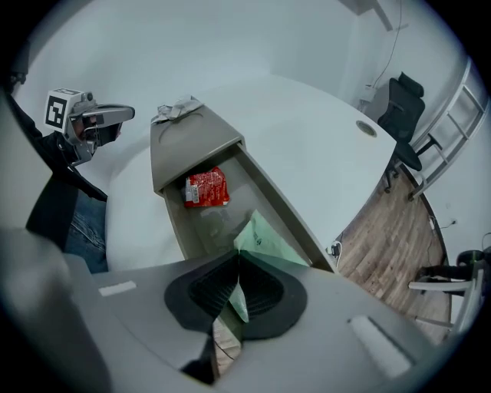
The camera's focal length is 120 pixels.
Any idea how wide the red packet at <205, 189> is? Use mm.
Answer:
Maybe 57 mm.
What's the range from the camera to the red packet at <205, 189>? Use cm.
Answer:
Estimated at 15.3 cm.
